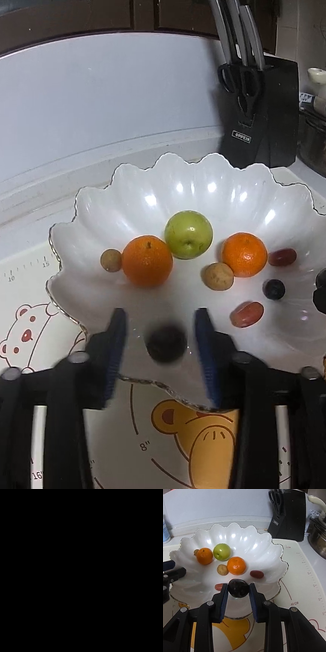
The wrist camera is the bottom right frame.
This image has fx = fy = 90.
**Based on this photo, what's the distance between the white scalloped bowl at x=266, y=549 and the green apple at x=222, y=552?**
approx. 12.1 centimeters

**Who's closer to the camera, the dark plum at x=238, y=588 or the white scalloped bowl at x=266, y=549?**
the dark plum

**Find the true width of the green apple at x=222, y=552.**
approx. 5.0 centimeters

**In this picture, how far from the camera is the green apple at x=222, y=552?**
approx. 22.6 centimeters

